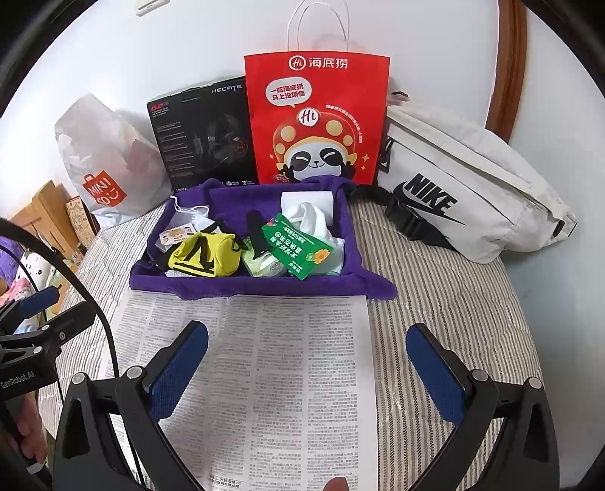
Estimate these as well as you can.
the green packet - width (inches):
1.9
depth to the newspaper (inches):
8.1
shallower of the purple cloth tray at pixel (230, 205) and the striped bedcover:
striped bedcover
Euclidean the green packet at pixel (297, 249)–the striped bedcover at pixel (467, 302) (inches):
10.4
